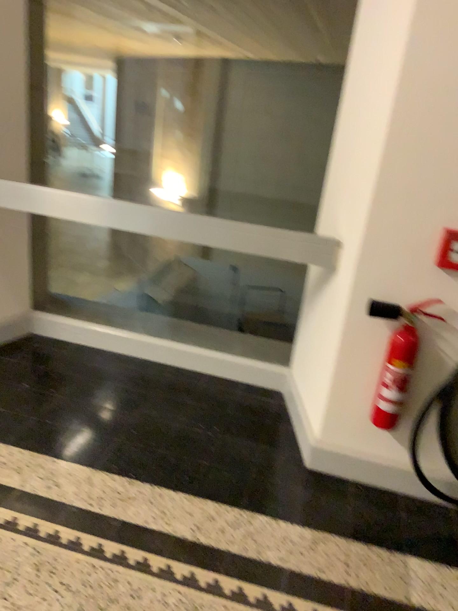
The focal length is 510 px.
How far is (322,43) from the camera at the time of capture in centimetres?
217

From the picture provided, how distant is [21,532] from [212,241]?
4.26 feet

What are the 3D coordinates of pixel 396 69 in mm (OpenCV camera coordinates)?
(538, -759, 1639)

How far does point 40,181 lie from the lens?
9.44 ft

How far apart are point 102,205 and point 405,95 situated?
4.24 feet

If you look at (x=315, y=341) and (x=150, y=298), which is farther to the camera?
(x=150, y=298)

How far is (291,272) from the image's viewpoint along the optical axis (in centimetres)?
265

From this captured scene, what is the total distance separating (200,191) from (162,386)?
1024 millimetres

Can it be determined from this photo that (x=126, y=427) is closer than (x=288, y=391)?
Yes

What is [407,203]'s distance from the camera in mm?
1775

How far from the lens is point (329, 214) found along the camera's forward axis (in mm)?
2094

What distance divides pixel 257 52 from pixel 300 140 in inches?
16.9

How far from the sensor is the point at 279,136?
7.75 ft

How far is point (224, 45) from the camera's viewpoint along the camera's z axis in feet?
7.58

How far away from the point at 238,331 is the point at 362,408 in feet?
3.54

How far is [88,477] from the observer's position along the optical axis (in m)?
1.96

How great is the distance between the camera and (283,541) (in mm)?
1790

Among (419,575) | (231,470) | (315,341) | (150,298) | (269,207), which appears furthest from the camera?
(150,298)

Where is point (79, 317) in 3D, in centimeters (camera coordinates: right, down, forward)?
(-90, 8, 301)

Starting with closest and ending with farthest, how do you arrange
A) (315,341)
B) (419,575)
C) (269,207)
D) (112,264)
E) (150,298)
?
(419,575) < (315,341) < (269,207) < (112,264) < (150,298)

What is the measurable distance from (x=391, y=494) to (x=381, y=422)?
1.13ft

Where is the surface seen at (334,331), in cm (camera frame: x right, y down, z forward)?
(41, 11, 200)

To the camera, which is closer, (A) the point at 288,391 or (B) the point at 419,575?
(B) the point at 419,575
